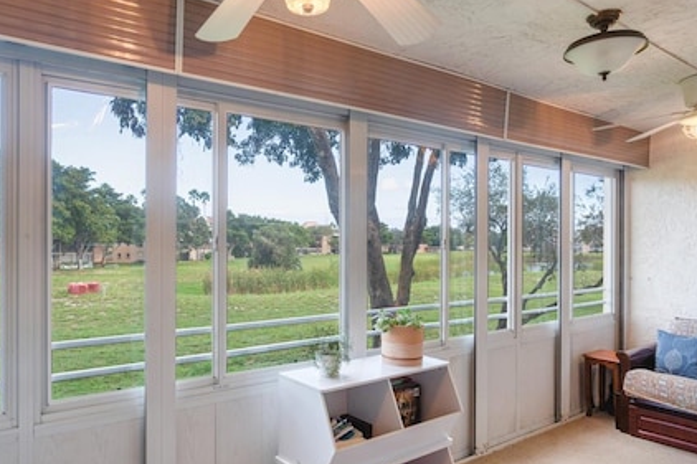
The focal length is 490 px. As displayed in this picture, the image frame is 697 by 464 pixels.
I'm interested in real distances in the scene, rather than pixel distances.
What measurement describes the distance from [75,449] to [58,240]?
86cm

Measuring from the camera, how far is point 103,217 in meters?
2.05

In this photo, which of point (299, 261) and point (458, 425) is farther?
point (458, 425)

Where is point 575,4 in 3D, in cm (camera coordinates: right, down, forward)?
(99, -100, 227)

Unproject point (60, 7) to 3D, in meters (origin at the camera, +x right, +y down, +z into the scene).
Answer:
(-1.06, -0.82, 1.76)

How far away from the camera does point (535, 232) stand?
410 centimetres

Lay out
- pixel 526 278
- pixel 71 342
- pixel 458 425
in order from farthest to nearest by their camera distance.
pixel 526 278 → pixel 458 425 → pixel 71 342

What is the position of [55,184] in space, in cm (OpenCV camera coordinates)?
(-120, -19, 193)

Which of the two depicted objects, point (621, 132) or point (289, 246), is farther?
point (621, 132)

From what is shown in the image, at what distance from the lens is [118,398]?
2032mm

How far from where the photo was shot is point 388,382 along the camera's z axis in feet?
7.98

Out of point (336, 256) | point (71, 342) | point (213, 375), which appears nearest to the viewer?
point (71, 342)

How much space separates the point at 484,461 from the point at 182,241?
256cm

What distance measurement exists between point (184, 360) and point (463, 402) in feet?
6.64

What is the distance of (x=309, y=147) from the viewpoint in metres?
2.75

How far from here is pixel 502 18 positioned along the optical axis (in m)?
2.41

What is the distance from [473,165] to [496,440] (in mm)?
2012

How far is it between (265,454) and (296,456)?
0.23 meters

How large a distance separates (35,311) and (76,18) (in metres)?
1.13

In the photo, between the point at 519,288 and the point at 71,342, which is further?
the point at 519,288

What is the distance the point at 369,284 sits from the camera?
2996 mm

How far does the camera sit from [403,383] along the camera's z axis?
8.84 feet

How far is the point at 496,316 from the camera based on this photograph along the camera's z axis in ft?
12.4
